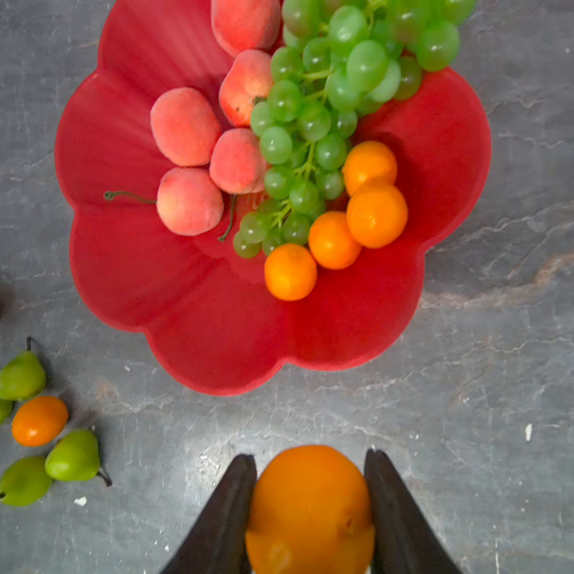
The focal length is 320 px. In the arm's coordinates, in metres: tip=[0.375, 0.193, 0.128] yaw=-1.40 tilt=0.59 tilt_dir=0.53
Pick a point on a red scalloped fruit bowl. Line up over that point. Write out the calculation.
Red scalloped fruit bowl: at (207, 323)
Where the gripper would land: (311, 470)
Gap right in the image ≈ -0.087 m
Gap up in the image ≈ 0.037 m
Image right, in the arm's axes = (cos(yaw), sin(yaw)) = (cos(-1.40), sin(-1.40)) = (0.170, -0.985)
Image up, in the arm's axes = (-sin(yaw), cos(yaw)) = (0.985, 0.170)
Move = gap right × image right + gap up × image up = -0.087 × (0.170, -0.985) + 0.037 × (0.985, 0.170) = (0.022, 0.092) m
Goal = tip + move = (0.375, 0.193) + (0.022, 0.092) = (0.397, 0.285) m
Length of the move = √(0.022² + 0.092²) = 0.095 m
Lined up to begin with (within 0.02 m)? 0.095 ≥ 0.02, so no
